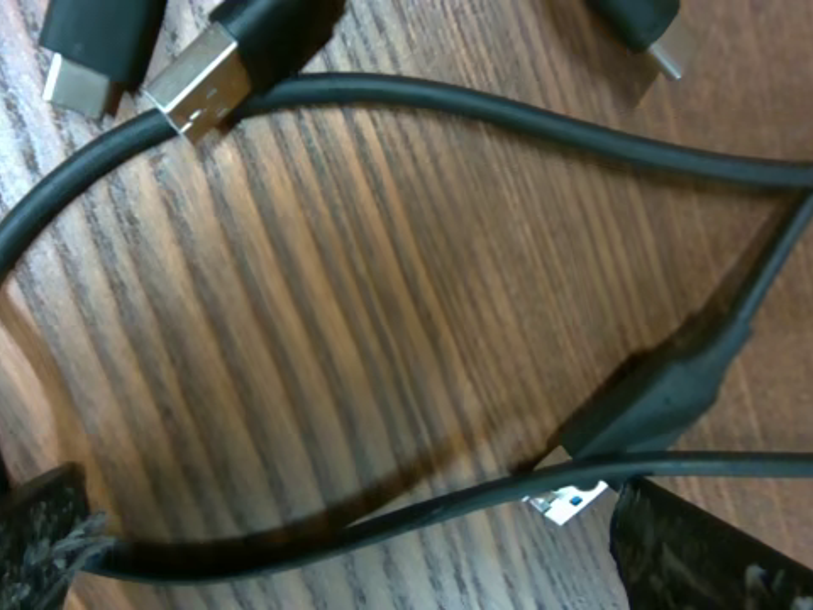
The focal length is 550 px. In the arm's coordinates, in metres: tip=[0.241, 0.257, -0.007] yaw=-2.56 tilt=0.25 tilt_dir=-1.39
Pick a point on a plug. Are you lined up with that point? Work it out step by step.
Plug: pixel (97, 33)
Where the gripper would land: (345, 464)
Error right in the picture ≈ -0.040 m
Error up in the picture ≈ 0.076 m
Picture right, in the arm's axes = (cos(yaw), sin(yaw)) = (cos(-2.56), sin(-2.56)) = (-0.836, -0.549)
Picture up, in the arm's axes = (-sin(yaw), cos(yaw)) = (0.549, -0.836)
Move = error right × picture right + error up × picture up = -0.040 × (-0.836, -0.549) + 0.076 × (0.549, -0.836) = (0.075, -0.042) m
Goal = tip + move = (0.241, 0.257) + (0.075, -0.042) = (0.316, 0.215) m
Distance to move = √(0.075² + (-0.042)²) = 0.086 m
Lined up (within 0.02 m)? 0.086 ≥ 0.02, so no
